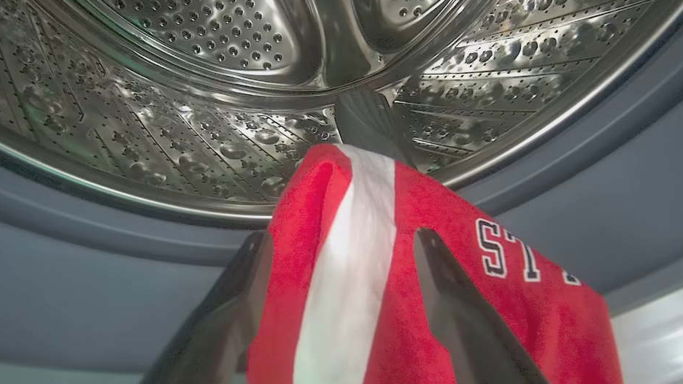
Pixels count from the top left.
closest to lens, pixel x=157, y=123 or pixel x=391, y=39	pixel x=157, y=123
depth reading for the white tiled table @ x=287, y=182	no white tiled table visible
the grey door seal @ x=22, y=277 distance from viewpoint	5.5 inches
